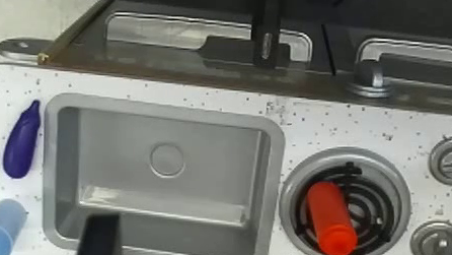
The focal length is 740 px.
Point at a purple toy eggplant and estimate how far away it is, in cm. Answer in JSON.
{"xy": [21, 142], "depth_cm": 77.6}
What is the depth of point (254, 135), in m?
0.827
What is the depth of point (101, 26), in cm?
91.2
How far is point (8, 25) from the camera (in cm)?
132.6
